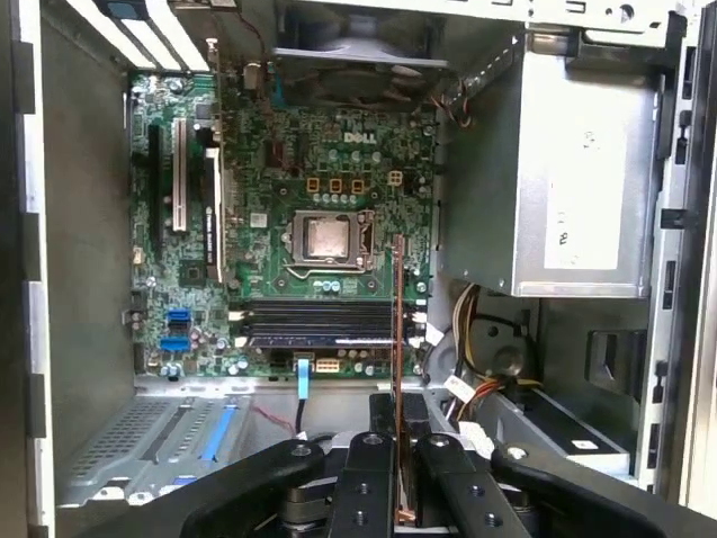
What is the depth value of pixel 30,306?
Approximately 210 millimetres.
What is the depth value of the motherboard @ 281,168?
Approximately 365 millimetres.
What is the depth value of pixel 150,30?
Approximately 280 millimetres.
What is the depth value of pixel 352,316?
Approximately 374 millimetres.
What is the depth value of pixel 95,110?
Approximately 305 millimetres.
